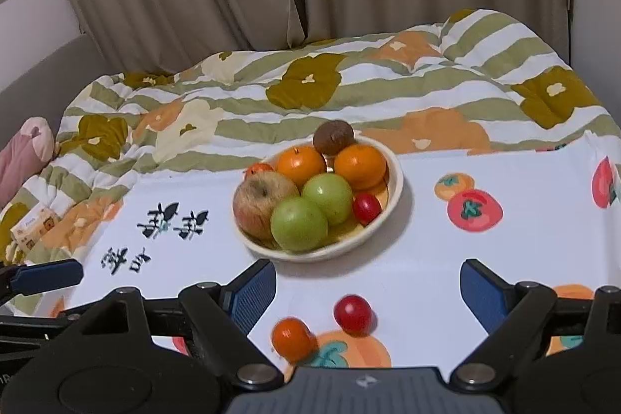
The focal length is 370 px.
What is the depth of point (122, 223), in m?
0.479
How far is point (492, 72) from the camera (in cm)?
99.0
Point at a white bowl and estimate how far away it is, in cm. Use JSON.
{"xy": [393, 177], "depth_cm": 41.1}
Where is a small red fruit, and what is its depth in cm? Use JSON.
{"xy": [352, 310], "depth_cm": 29.3}
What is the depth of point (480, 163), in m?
0.439
